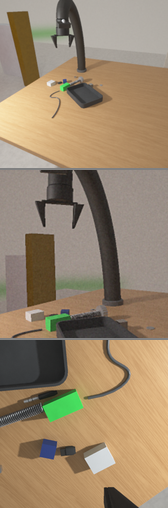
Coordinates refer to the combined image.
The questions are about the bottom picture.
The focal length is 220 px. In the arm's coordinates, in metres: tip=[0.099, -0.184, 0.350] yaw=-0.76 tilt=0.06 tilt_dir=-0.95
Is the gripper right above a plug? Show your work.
Plug: at (42, 396)
Where the gripper would land: (57, 407)
Offset right in the image ≈ -0.028 m
Offset up in the image ≈ 0.016 m
Image right, in the arm's axes = (cos(yaw), sin(yaw)) = (cos(-0.76), sin(-0.76)) = (0.725, -0.689)
Image up, in the arm's axes = (-sin(yaw), cos(yaw)) = (0.689, 0.725)
Move = offset right × image right + offset up × image up = -0.028 × (0.725, -0.689) + 0.016 × (0.689, 0.725) = (-0.009, 0.031) m
Goal = tip + move = (0.099, -0.184) + (-0.009, 0.031) = (0.090, -0.153) m
Distance to move = √((-0.009)² + 0.031²) = 0.032 m
Lined up (within 0.02 m)? 0.032 ≥ 0.02, so no
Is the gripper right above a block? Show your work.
Block: at (62, 405)
Where the gripper would land: (57, 407)
Offset right in the image ≈ 0.010 m
Offset up in the image ≈ 0.004 m
Image right, in the arm's axes = (cos(yaw), sin(yaw)) = (cos(-0.76), sin(-0.76)) = (0.725, -0.689)
Image up, in the arm's axes = (-sin(yaw), cos(yaw)) = (0.689, 0.725)
Move = offset right × image right + offset up × image up = 0.010 × (0.725, -0.689) + 0.004 × (0.689, 0.725) = (0.010, -0.004) m
Goal = tip + move = (0.099, -0.184) + (0.010, -0.004) = (0.109, -0.188) m
Distance to move = √(0.010² + (-0.004)²) = 0.011 m
Lined up (within 0.02 m)? 0.011 < 0.02, so yes
